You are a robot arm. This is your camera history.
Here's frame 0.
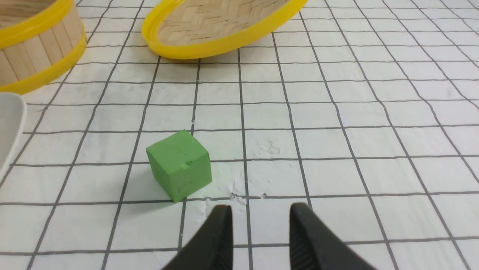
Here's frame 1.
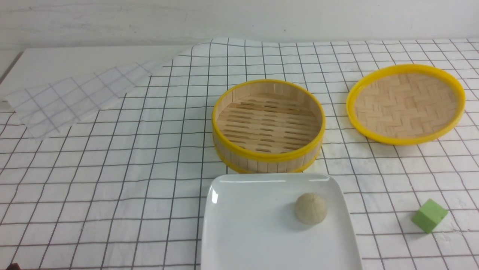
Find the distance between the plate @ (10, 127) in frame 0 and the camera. 29.1 cm
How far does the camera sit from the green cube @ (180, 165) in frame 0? 24.2 cm
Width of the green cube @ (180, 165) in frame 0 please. 4.6 cm
